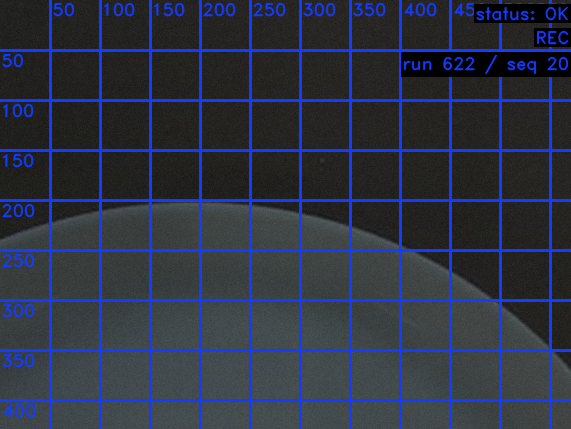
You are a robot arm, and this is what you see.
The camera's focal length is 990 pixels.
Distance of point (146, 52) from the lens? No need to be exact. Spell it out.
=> twenty-one centimetres
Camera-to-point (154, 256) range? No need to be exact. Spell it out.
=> nineteen centimetres
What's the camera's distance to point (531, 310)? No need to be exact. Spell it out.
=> nineteen centimetres
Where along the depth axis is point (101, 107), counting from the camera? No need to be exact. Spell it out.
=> twenty-one centimetres
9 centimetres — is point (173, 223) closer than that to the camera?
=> no
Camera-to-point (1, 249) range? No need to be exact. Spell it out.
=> nineteen centimetres
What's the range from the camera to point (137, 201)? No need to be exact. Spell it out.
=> twenty-one centimetres
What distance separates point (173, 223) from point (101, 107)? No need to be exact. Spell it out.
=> three centimetres
